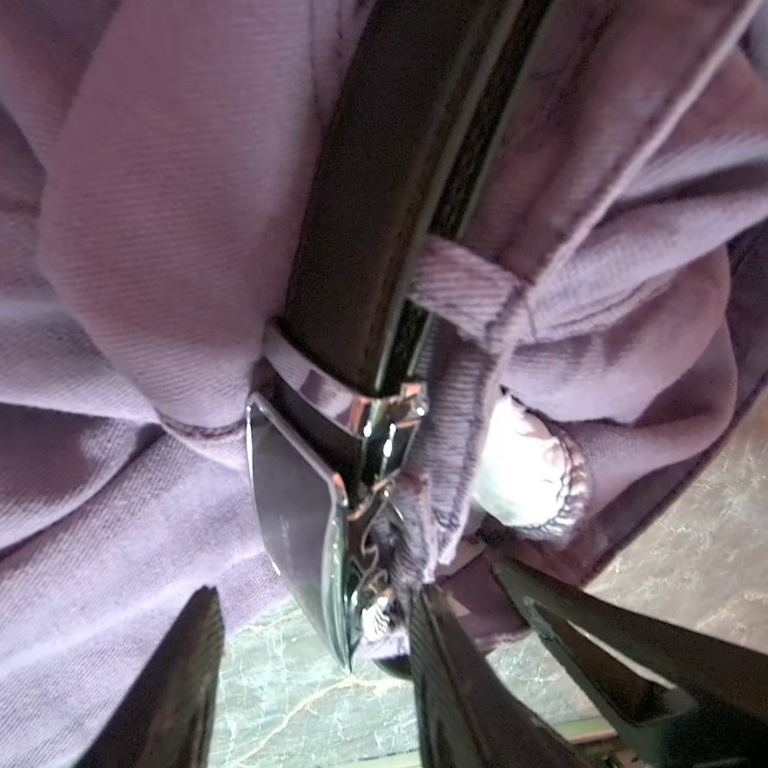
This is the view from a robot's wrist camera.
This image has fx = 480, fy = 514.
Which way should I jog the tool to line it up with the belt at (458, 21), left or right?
right

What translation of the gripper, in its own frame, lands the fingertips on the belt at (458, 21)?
0.8 in to the right, 3.8 in up, 0.9 in forward

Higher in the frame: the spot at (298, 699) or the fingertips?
the fingertips

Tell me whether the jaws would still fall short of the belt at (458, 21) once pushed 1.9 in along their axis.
no

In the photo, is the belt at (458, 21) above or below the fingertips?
above

